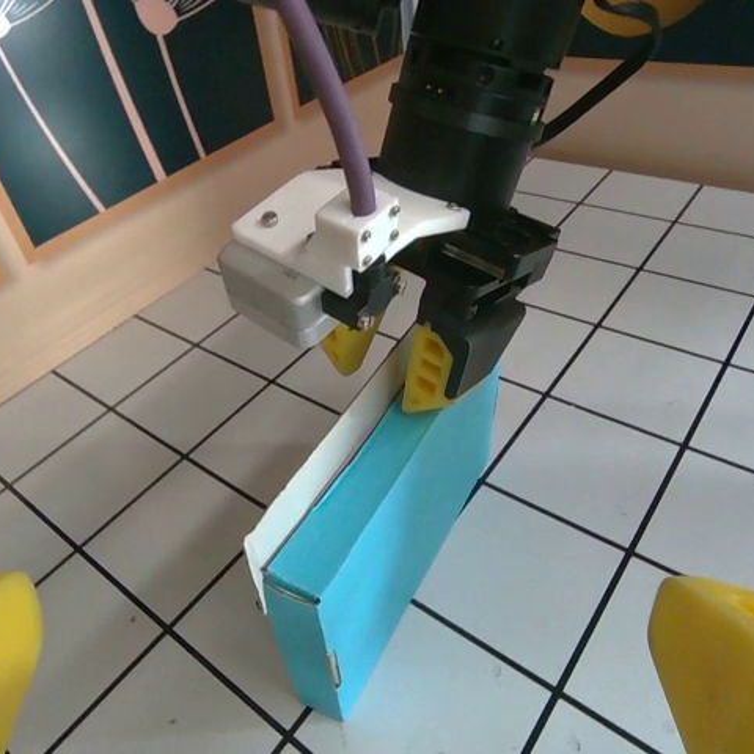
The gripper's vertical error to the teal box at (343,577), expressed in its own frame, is 11 centimeters down.
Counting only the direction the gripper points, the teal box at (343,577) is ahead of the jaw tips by 12 centimeters.
